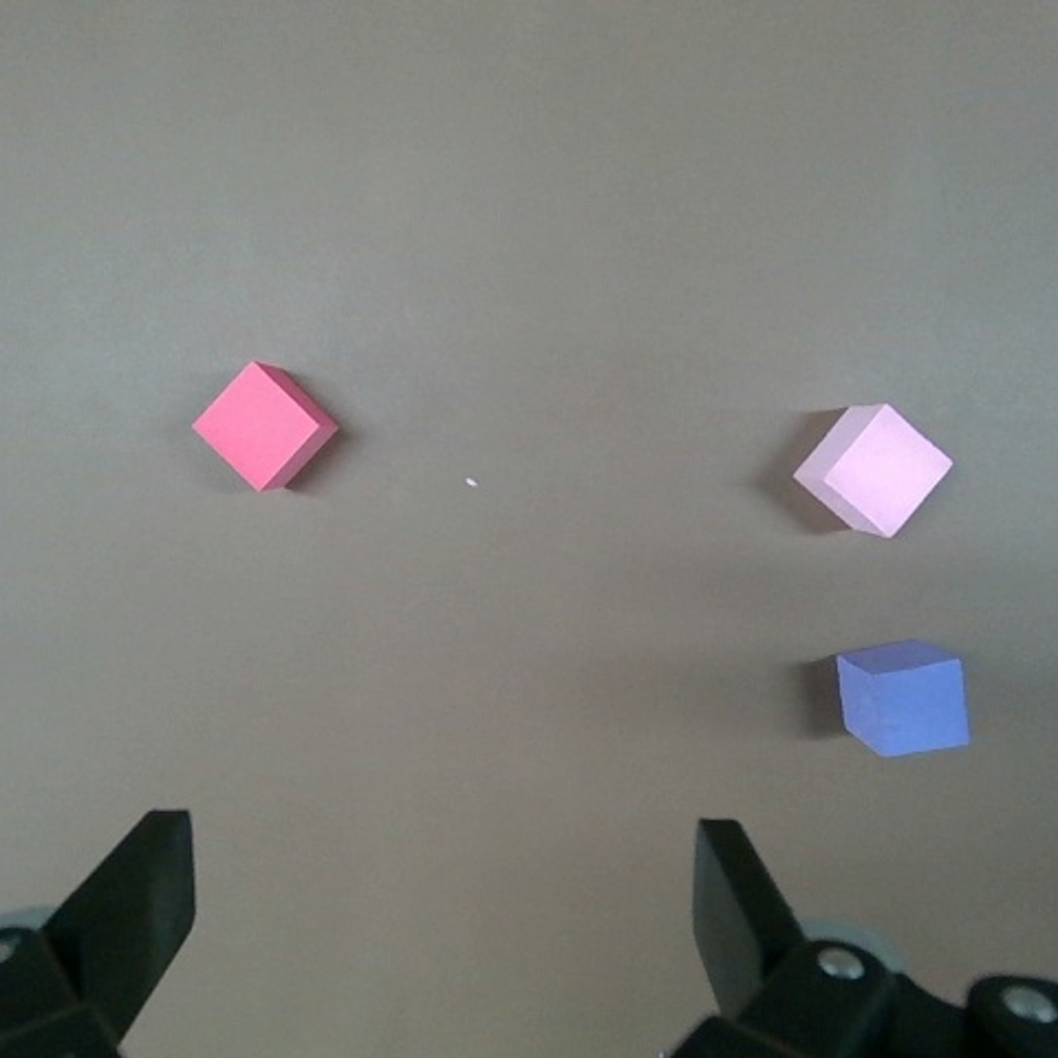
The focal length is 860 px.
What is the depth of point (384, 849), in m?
0.630
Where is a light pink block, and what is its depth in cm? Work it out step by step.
Position in the image: (876, 468)
Edge pixels: (830, 433), (918, 506)
Apparent size = √((918 − 830)² + (506 − 433)²) = 114 px
Physical size ≈ 7.3 cm
Depth = focal length × physical size ÷ apparent size = 860 × 7.3 ÷ 114 = 55.1 cm
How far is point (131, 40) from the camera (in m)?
0.573
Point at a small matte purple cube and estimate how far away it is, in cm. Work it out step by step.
Position in the image: (900, 688)
Edge pixels: (844, 705), (964, 690)
Apparent size = √((964 − 844)² + (705 − 690)²) = 121 px
Physical size ≈ 7.7 cm
Depth = focal length × physical size ÷ apparent size = 860 × 7.7 ÷ 121 = 54.7 cm
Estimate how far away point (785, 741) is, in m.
0.623
